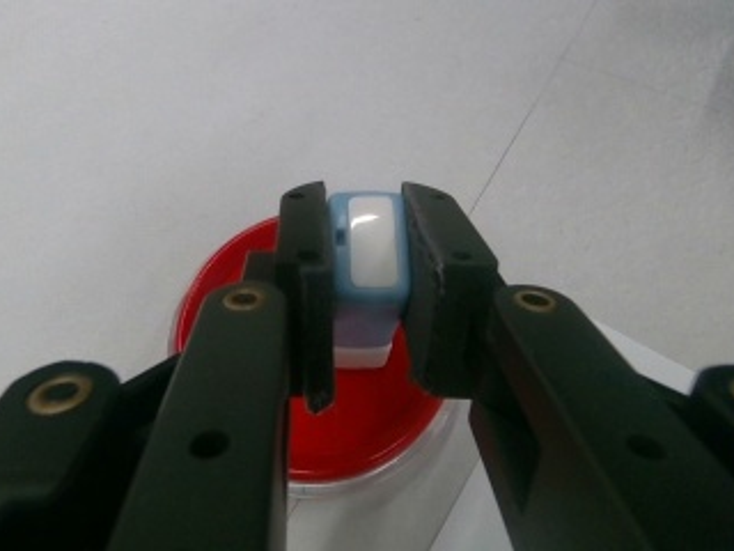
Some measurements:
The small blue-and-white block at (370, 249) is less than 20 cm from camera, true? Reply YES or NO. YES
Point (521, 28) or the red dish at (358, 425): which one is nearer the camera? red dish at (358, 425)
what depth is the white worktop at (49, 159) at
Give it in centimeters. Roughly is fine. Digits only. 18
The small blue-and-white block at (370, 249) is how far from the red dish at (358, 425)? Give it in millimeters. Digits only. 48
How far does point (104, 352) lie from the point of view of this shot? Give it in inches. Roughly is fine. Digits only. 6
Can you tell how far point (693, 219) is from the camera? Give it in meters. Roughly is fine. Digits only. 0.17
